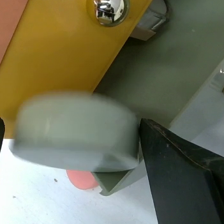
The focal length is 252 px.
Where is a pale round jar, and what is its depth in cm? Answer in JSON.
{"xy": [75, 131], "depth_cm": 12.6}
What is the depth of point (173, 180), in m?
0.095
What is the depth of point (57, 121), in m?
0.127
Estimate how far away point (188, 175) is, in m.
0.082
